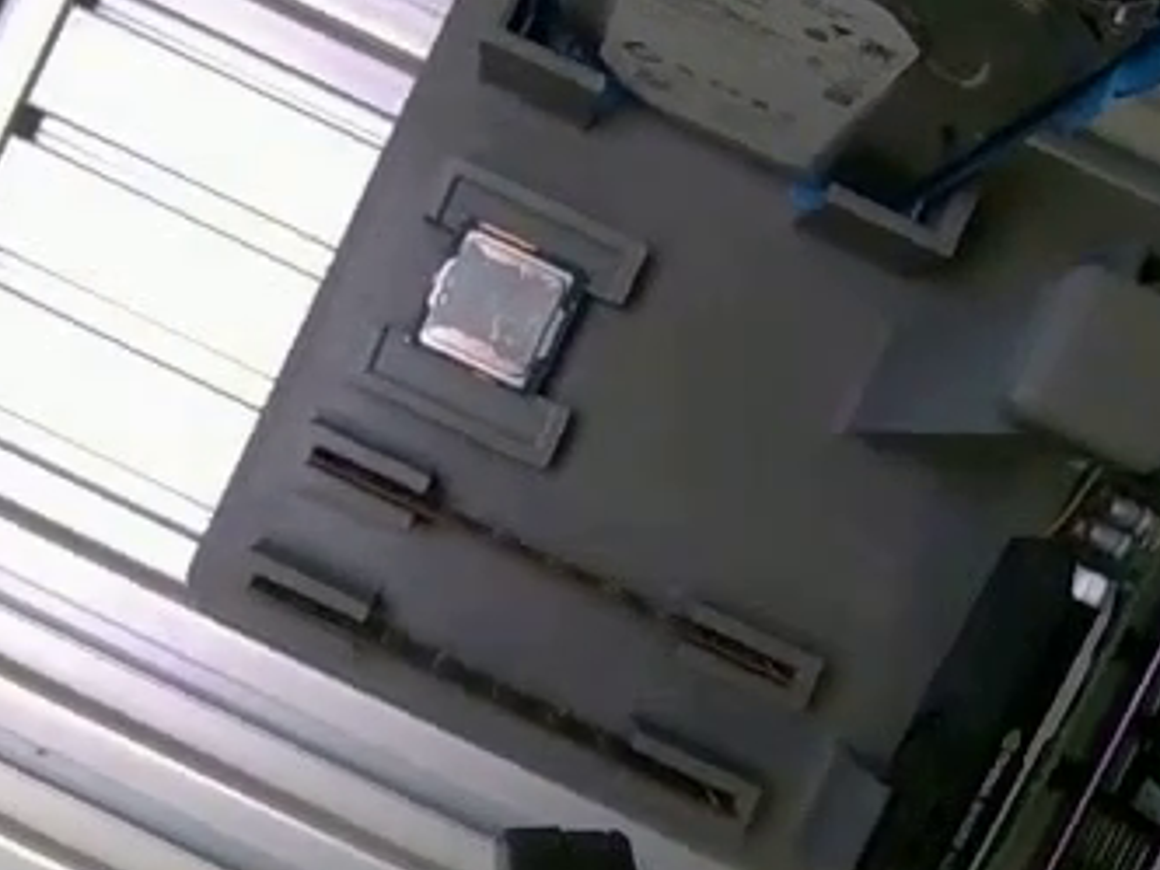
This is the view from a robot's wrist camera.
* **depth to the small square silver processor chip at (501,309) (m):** 0.357
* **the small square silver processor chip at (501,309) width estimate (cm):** 3.6
